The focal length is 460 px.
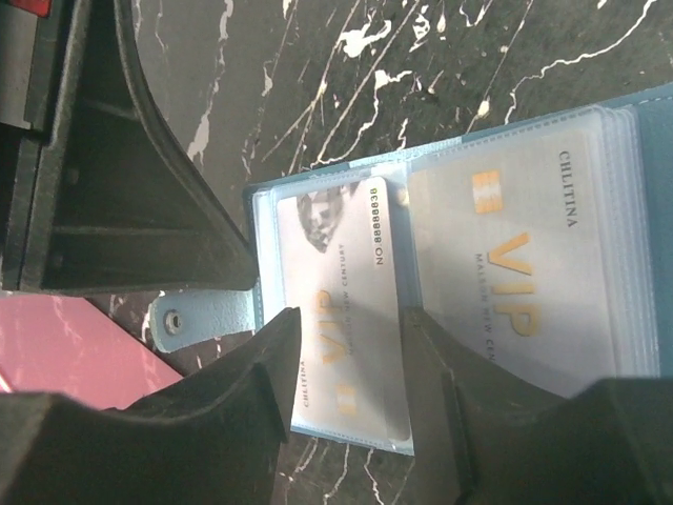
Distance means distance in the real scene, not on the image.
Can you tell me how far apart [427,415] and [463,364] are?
0.014 metres

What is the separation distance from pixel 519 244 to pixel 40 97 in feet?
0.426

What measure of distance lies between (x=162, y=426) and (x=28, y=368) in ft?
0.753

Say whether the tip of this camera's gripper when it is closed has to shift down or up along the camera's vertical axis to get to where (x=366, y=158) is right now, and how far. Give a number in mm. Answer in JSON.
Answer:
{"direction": "up", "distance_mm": 52}

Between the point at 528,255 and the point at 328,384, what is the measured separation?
0.086 m

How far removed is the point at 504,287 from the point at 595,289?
0.022 metres

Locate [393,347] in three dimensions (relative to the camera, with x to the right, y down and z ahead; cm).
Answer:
(1.9, 3.1, 14.8)

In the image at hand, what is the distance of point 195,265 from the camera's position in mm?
176

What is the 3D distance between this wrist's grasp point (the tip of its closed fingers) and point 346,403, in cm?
3.7

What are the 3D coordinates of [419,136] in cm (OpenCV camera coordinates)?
(2.7, -3.8, 14.8)

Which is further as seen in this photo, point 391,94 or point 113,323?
point 113,323

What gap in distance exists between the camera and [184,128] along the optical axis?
0.232 metres

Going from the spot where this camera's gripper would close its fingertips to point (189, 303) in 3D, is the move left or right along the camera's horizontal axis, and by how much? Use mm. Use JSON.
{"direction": "left", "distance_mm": 58}

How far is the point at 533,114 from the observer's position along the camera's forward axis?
125mm

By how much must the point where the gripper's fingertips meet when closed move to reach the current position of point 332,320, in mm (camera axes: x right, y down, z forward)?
(0, 5, 12)

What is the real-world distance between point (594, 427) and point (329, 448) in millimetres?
166

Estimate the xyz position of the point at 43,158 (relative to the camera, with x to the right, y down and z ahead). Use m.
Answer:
(-0.079, -0.025, 0.126)

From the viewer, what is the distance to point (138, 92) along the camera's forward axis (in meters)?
0.132

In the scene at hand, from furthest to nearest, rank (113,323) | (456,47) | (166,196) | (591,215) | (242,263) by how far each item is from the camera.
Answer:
(113,323), (242,263), (166,196), (456,47), (591,215)

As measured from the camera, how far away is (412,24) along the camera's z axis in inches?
5.76

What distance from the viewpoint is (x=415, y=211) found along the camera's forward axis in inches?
5.45

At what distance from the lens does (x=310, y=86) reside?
0.176 m

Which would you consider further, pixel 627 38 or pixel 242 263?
pixel 242 263

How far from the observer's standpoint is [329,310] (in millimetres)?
162

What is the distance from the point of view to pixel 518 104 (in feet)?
0.417

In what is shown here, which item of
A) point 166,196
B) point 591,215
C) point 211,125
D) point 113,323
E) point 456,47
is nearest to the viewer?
point 591,215
